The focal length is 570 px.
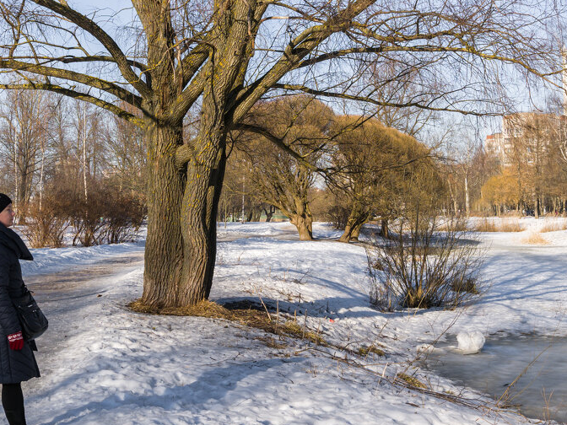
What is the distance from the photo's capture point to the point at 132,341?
6436mm

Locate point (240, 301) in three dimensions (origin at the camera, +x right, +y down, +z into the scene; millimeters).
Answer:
(-718, 1462, 9493)

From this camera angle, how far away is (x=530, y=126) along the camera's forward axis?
23.4 feet

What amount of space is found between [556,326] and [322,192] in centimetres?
2596

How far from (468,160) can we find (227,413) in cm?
753

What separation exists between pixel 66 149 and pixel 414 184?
28665mm

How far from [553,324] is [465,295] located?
2262 mm

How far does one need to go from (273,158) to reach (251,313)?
1403cm

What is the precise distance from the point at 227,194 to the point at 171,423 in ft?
83.0

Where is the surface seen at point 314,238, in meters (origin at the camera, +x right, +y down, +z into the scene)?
(1.48, 1.27, 28.98)

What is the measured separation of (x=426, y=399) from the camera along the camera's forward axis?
576cm

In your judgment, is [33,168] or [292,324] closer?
[292,324]

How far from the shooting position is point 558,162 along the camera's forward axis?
2182 inches

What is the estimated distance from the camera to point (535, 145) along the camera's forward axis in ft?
24.6

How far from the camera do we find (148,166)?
822cm

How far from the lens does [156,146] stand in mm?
8023

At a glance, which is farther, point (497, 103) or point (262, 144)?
point (262, 144)

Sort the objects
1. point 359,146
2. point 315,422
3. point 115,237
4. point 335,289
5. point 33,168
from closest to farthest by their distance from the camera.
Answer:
point 315,422
point 359,146
point 335,289
point 115,237
point 33,168

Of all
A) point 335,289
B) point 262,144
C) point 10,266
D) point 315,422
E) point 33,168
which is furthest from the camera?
point 33,168

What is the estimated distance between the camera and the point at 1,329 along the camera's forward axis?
141 inches

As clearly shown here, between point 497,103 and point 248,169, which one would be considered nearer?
point 497,103

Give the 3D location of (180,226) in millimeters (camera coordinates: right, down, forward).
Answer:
(-1488, 197, 8138)

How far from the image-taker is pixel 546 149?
8853 mm
